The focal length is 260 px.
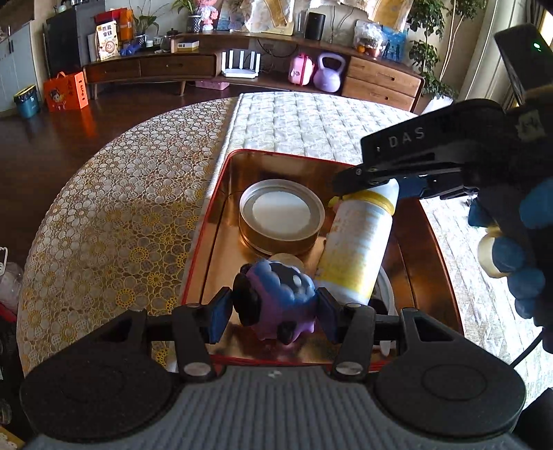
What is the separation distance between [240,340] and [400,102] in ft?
5.84

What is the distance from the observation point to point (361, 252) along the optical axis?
0.16 m

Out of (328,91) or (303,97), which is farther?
(328,91)

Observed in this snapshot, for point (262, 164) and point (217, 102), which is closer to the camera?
point (262, 164)

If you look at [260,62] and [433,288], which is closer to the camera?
[433,288]

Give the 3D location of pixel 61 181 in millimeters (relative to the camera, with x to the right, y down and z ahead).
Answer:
(-1046, -243, 945)

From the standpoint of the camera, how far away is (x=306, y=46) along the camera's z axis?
1385mm

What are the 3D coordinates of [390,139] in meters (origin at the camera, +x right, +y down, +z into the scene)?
(0.059, -0.047, 0.117)

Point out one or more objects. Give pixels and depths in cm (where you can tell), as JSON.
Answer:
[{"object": "blue glove", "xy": [512, 249]}, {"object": "pink case", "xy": [301, 69], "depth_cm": 139.0}, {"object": "yellow collar", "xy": [373, 199], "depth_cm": 16.7}, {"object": "red tin tray", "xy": [221, 194]}, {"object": "long low sideboard", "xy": [198, 65], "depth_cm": 140.0}, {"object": "round worktop", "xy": [114, 222], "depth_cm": 24.0}]

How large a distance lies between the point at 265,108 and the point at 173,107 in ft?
4.40

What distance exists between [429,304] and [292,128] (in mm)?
330

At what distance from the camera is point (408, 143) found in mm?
109

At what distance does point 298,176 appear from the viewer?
0.25 meters

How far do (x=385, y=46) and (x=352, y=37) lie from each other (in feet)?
0.83

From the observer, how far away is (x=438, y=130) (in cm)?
9.4

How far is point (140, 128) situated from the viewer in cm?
36.9

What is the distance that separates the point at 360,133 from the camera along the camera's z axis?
0.42m

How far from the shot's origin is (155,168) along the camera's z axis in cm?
30.4
